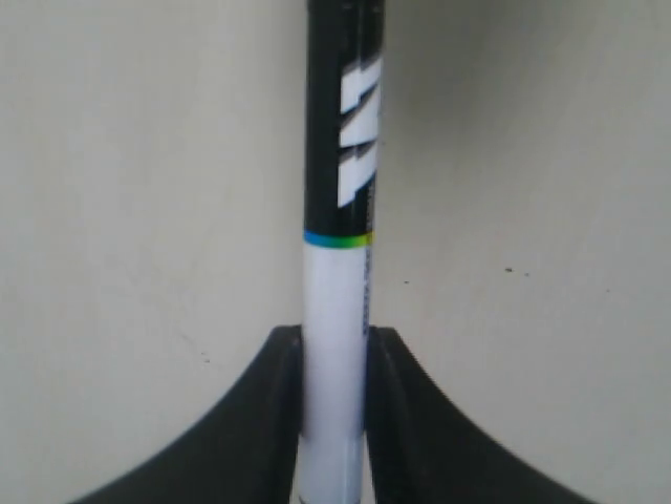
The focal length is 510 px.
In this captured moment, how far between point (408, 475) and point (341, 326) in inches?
1.47

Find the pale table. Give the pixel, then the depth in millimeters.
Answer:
(125, 210), 193 millimeters

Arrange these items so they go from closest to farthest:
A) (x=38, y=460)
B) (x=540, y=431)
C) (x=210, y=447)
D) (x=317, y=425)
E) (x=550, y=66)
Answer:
(x=210, y=447), (x=317, y=425), (x=550, y=66), (x=540, y=431), (x=38, y=460)

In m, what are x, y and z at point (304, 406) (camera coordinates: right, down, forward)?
(-0.006, 0.036, 0.106)

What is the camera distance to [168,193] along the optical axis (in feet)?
0.607

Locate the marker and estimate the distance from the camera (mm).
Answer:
(339, 273), 99 mm

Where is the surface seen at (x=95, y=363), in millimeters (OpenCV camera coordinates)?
(-111, 63, 242)

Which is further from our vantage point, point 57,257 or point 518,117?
point 57,257

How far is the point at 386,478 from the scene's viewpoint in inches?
3.40

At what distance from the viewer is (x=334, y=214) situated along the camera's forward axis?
9.6cm

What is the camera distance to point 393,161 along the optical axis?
16.2 centimetres

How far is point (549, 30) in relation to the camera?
13.6 centimetres

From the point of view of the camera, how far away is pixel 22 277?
8.73 inches

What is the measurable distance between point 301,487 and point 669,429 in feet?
0.530

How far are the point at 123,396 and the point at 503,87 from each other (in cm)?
21.9

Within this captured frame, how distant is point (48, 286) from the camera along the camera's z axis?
0.221m

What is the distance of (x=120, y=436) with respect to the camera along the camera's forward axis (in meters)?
0.269

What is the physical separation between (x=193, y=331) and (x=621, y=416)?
172 millimetres
